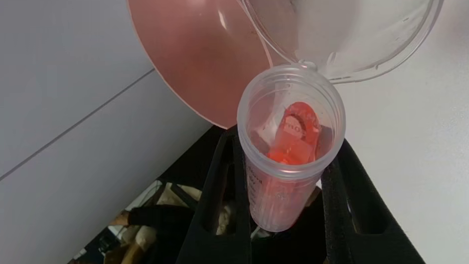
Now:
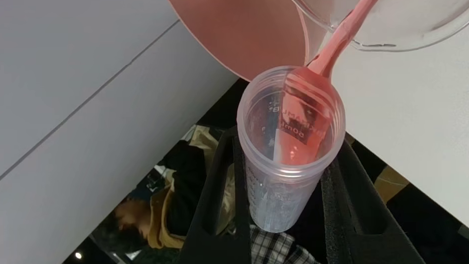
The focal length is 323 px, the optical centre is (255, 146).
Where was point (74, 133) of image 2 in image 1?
[27, 179]
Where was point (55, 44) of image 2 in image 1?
[22, 84]
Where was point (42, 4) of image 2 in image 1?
[15, 43]
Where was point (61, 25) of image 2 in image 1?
[31, 66]
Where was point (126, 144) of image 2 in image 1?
[84, 195]
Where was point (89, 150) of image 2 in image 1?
[42, 199]
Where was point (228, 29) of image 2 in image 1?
[199, 77]
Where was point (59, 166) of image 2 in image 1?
[5, 215]
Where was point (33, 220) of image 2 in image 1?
out of view
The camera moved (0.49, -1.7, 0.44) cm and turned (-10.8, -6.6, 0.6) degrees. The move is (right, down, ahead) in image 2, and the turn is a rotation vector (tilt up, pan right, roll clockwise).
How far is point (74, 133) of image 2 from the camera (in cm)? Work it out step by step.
Same point in image 1: (27, 179)
Lens distortion: small
With the camera's turn undone = (27, 179) rotated by (10.8, 6.6, -0.6) degrees = (79, 120)
Disparity in y = 120 - 133 = -13 px
Pixels from centre = 120 - 146 = -26 px
Depth = (focal length * move down - pixels from centre * move ahead) / disparity = (323 * (-1.7) - (-26) * 0.44) / (-13) = (-549.1 - (-11.44)) / (-13) = -537.66 / (-13) = 41.4 cm
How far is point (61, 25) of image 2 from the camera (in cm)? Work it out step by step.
Same point in image 1: (31, 66)
Lens distortion: small
With the camera's turn undone = (31, 66) rotated by (10.8, 6.6, -0.6) degrees = (69, 8)
Disparity in y = 8 - 25 = -17 px
Pixels from centre = 8 - 146 = -138 px
Depth = (focal length * move down - pixels from centre * move ahead) / disparity = (323 * (-1.7) - (-138) * 0.44) / (-17) = (-549.1 - (-60.72)) / (-17) = -488.38 / (-17) = 28.7 cm
